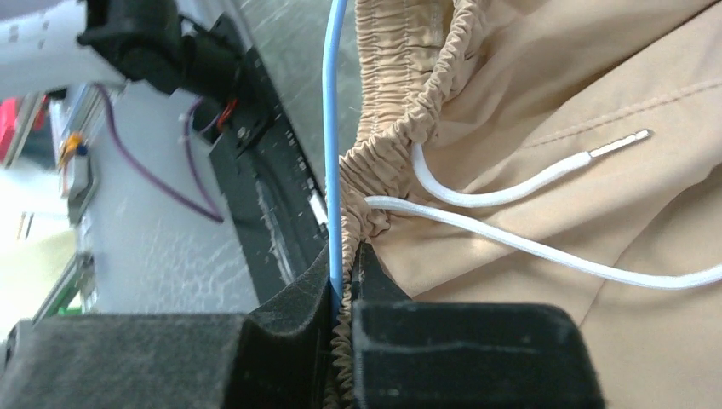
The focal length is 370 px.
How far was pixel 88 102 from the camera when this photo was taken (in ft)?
2.56

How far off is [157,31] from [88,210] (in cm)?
54.0

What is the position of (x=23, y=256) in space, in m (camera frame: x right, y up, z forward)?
(-1.283, -0.198, 1.360)

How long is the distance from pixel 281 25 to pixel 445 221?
1.091 ft

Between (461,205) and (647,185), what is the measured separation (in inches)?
3.60

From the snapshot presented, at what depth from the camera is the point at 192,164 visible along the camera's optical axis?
1.585 ft

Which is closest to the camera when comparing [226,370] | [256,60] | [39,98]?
[226,370]

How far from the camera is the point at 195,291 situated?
44.7 cm

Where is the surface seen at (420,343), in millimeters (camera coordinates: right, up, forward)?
(4, -12, 31)

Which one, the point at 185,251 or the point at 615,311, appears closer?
the point at 615,311

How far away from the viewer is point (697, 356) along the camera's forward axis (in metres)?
0.18

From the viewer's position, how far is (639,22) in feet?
0.63

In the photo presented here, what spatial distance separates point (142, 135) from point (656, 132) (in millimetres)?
661

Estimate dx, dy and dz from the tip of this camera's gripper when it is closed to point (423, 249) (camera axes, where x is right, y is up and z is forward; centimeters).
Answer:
(3.7, -0.8, 6.1)

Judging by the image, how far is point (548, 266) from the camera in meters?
0.22

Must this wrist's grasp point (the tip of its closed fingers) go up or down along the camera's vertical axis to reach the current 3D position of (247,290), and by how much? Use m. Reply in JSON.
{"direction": "down", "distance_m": 0.073}

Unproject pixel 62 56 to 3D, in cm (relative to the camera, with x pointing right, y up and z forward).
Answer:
(-27.5, 13.1, 32.8)

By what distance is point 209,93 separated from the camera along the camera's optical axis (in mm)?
415

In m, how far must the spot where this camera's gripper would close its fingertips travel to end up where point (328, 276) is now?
0.05

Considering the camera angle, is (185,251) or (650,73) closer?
(650,73)

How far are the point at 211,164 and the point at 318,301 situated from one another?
424mm

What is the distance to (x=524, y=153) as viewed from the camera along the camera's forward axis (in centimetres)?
21.7

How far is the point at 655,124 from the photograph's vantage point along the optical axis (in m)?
0.19

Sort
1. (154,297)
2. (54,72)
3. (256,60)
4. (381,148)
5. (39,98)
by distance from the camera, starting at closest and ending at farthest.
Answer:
(381,148), (54,72), (256,60), (154,297), (39,98)

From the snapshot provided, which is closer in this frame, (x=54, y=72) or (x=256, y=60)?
(x=54, y=72)

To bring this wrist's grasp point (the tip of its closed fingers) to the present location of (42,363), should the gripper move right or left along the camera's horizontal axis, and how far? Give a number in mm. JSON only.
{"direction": "left", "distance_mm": 21}

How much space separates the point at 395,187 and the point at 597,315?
0.456 ft
